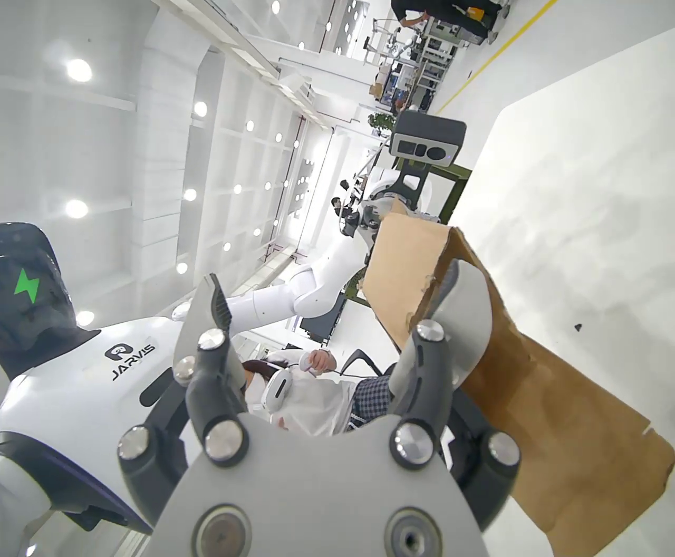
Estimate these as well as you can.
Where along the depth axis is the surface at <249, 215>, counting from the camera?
It's 19.2 feet away.
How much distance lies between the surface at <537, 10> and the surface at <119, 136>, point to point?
They're about 15.0 feet apart.
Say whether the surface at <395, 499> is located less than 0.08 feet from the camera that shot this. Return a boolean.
false
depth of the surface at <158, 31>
I'd say 9.4 feet.
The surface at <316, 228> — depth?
Close to 21.0 feet.
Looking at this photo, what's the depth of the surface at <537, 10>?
That's 4.7 feet.
